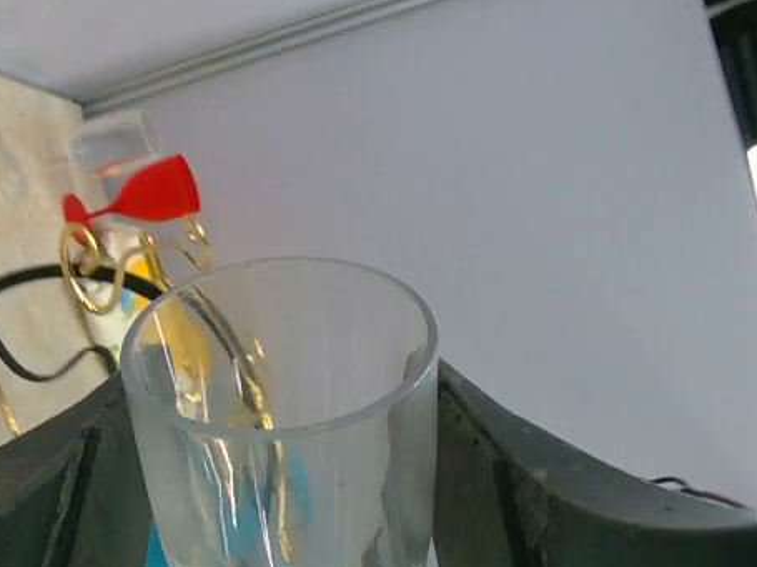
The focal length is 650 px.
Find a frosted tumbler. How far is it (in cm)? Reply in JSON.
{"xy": [278, 376], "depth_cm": 14.9}
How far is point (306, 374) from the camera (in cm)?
14.8
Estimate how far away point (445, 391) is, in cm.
11.8
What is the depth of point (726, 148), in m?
0.949
